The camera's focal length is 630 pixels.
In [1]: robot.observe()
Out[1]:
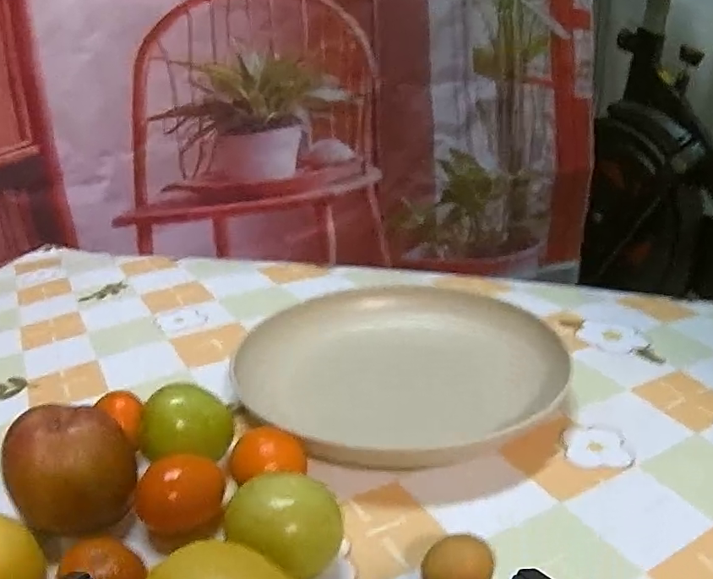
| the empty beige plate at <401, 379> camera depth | 0.378 m |
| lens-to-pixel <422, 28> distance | 1.070 m |
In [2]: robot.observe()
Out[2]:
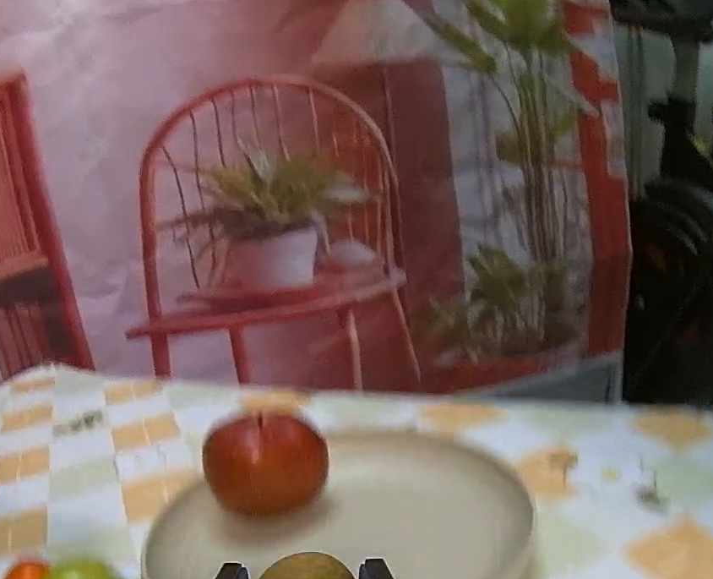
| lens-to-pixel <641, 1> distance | 1.097 m |
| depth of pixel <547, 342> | 1.214 m |
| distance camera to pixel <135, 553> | 0.320 m |
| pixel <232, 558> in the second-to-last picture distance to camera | 0.182 m |
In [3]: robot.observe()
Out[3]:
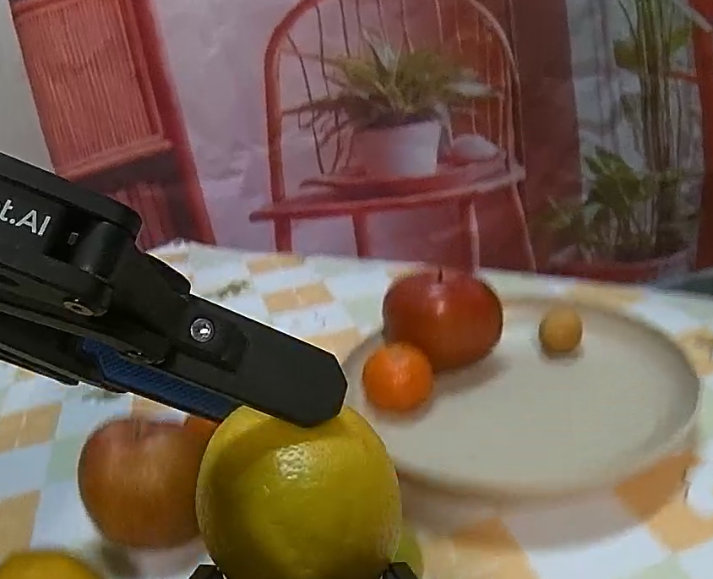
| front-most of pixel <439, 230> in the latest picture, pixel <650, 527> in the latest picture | Pixel <650, 527> in the latest picture |
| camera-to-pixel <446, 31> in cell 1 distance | 1.092 m |
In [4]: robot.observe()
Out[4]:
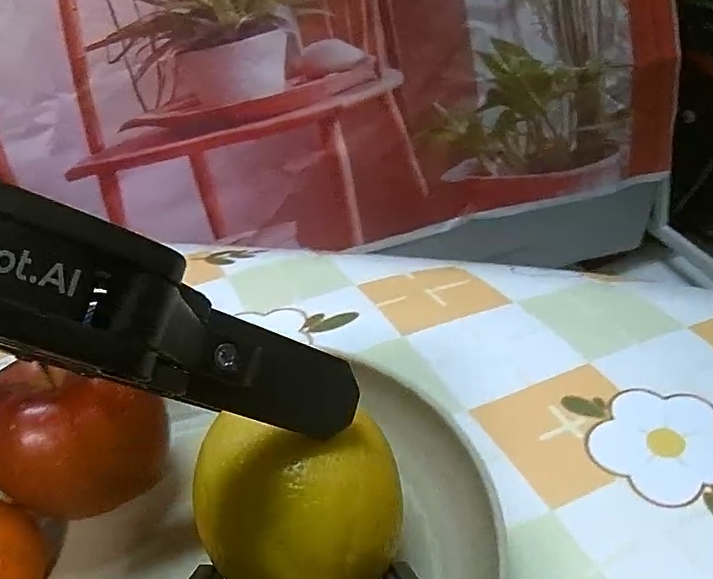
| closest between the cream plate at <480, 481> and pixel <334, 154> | The cream plate at <480, 481> |
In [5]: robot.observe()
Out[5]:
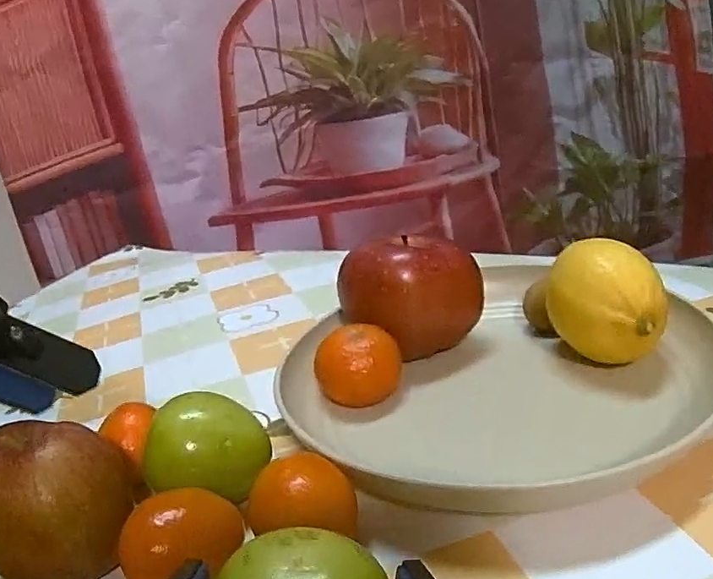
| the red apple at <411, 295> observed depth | 0.283 m |
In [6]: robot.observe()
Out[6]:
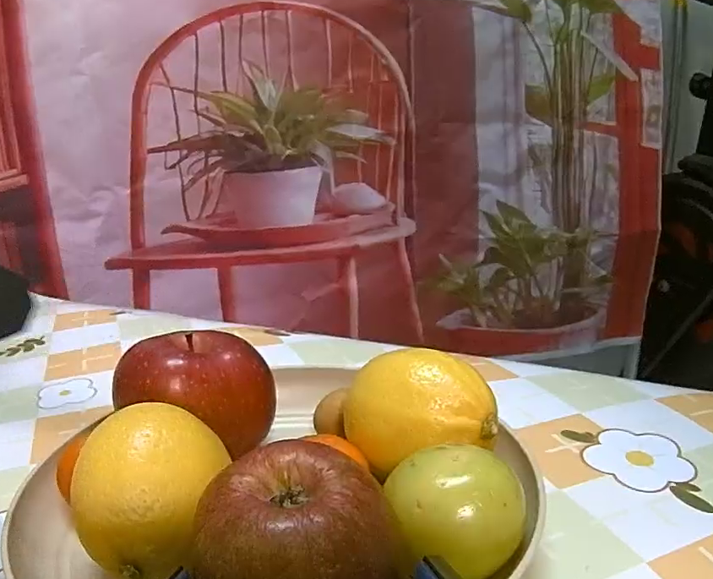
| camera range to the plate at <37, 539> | 0.198 m |
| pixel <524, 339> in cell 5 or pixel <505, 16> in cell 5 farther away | Pixel <505, 16> in cell 5 |
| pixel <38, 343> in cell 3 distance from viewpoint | 0.172 m |
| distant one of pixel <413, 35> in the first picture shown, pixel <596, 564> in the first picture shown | Pixel <413, 35> in the first picture shown |
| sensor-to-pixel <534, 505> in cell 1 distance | 0.275 m |
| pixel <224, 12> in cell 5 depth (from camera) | 0.838 m |
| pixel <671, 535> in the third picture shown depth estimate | 0.230 m |
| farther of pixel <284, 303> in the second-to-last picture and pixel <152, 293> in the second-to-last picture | Pixel <152, 293> in the second-to-last picture |
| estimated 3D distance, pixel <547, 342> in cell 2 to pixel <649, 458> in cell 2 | 0.870 m |
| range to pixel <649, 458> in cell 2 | 0.365 m |
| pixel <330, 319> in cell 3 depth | 0.482 m |
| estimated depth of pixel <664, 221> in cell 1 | 1.251 m |
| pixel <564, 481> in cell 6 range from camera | 0.254 m |
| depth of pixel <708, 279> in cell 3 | 1.216 m |
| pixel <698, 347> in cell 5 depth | 0.252 m |
